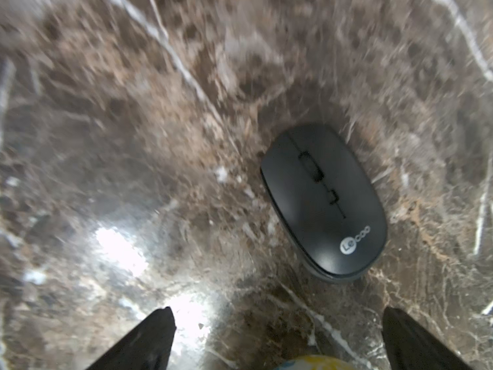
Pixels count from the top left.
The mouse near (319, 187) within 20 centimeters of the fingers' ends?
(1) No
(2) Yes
2
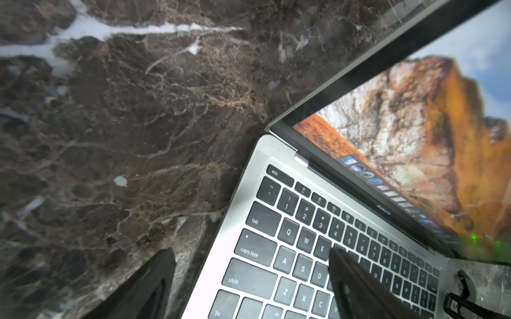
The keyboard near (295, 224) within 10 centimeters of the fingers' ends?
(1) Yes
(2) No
1
